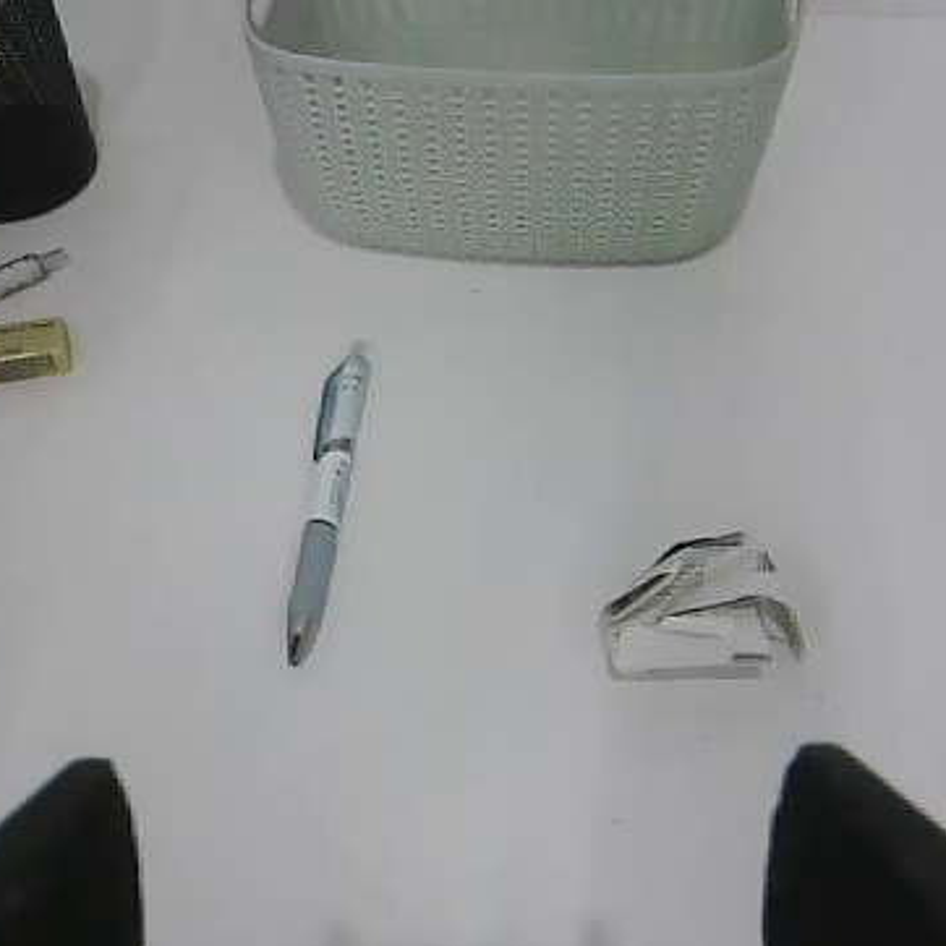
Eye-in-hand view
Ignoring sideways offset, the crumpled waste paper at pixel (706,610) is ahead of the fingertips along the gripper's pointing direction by 10.3 inches.
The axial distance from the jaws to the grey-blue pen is 11.9 inches.
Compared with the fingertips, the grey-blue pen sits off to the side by 1.6 inches to the left.
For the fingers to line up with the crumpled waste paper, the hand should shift 3.3 inches to the right.
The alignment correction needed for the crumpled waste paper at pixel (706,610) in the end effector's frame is 3.3 inches to the right and 4.1 inches down.
